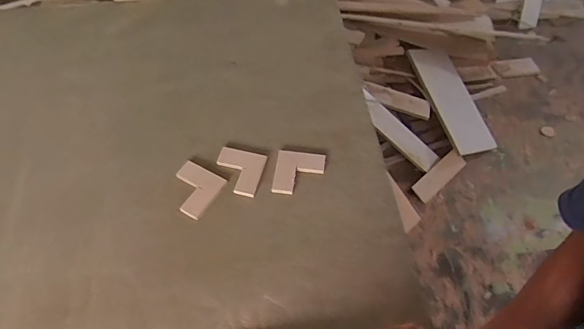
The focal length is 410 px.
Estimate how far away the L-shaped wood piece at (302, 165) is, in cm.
78.8
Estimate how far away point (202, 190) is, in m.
0.757
